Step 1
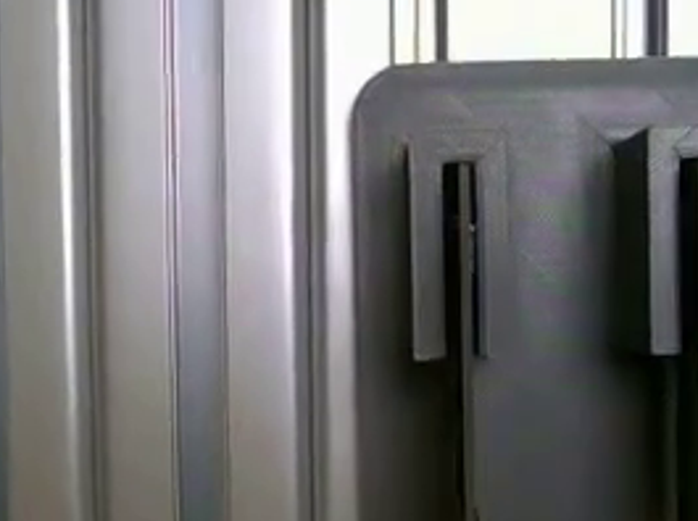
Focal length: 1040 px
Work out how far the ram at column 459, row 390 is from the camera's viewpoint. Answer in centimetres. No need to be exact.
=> 17
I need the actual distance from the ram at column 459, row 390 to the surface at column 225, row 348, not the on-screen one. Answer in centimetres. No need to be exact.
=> 4
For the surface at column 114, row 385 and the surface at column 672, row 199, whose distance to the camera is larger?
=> surface at column 114, row 385
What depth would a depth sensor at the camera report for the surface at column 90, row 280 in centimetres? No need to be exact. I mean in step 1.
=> 19
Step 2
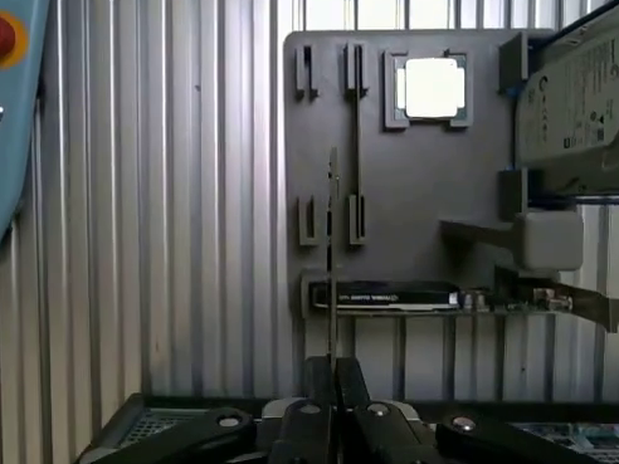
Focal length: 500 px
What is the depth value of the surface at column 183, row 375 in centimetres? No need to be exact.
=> 38
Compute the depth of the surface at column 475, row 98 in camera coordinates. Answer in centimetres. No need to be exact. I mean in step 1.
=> 18
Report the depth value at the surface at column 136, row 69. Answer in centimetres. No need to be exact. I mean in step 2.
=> 37
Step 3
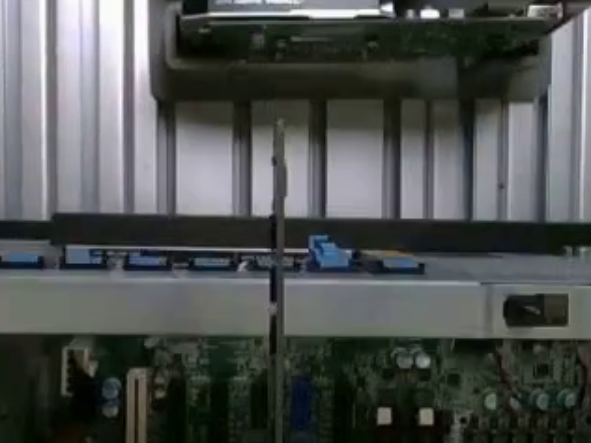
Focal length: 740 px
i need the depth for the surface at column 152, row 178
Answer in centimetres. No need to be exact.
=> 38
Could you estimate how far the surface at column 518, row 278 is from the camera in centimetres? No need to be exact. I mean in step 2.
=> 35
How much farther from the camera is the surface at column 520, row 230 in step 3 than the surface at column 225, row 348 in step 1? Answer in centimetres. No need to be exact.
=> 20
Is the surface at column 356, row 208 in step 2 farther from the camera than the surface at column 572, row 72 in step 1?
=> yes
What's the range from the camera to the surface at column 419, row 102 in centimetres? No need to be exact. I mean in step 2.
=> 36
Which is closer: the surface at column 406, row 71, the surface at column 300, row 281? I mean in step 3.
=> surface at column 300, row 281
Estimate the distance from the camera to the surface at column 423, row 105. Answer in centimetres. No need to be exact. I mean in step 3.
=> 40
